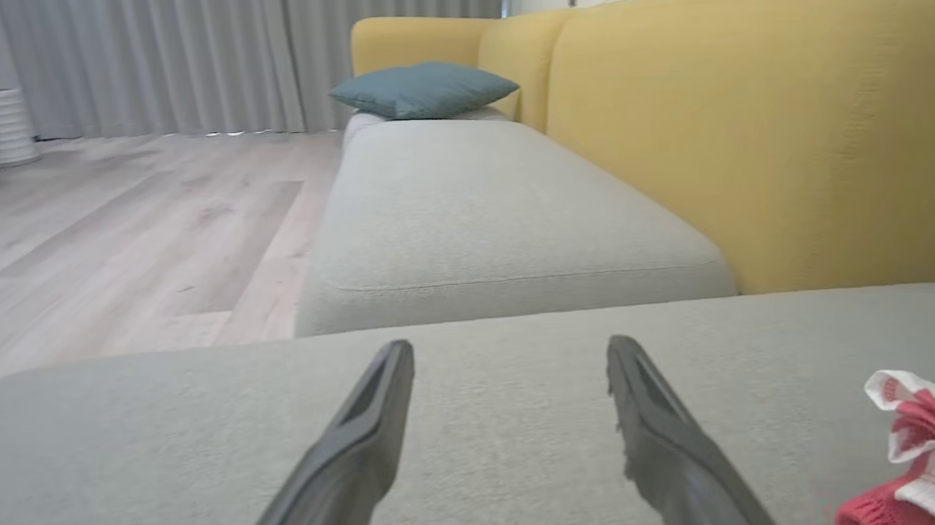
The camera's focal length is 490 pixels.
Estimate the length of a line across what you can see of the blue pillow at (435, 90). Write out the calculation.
Physical size: about 65.5 cm
Edge pixels: (330, 94), (517, 87)
Size in pixels = sqrt((517 - 330)^2 + (94 - 87)^2) = 187 px
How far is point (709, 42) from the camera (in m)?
0.743
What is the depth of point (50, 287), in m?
1.248
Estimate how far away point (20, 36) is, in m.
2.797
